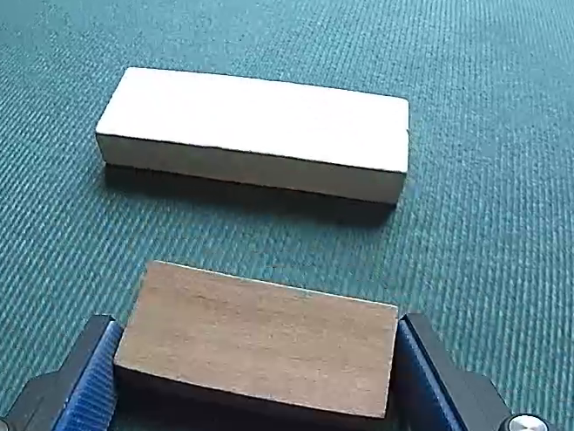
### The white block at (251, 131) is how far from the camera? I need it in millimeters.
151 mm

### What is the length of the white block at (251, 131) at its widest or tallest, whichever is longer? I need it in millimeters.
90 mm

